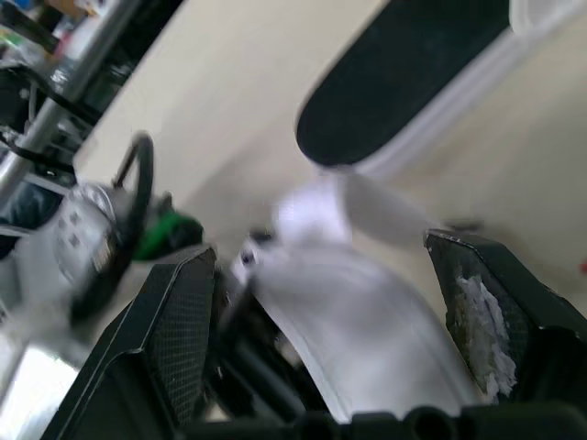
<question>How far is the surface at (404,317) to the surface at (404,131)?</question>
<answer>approx. 10.9 cm</answer>
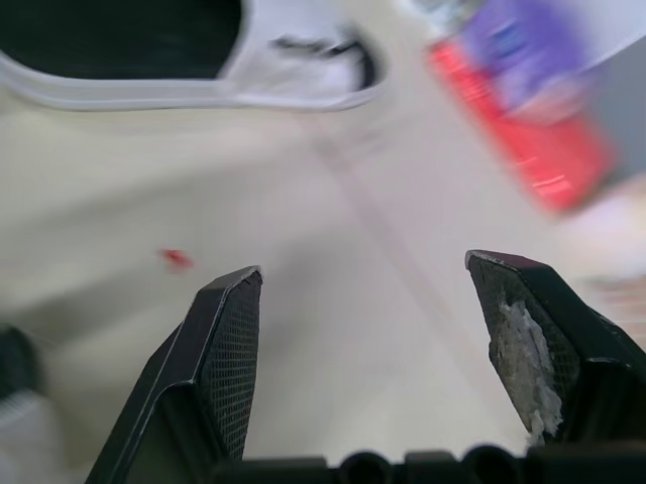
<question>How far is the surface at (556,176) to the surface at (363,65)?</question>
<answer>approx. 24.6 cm</answer>
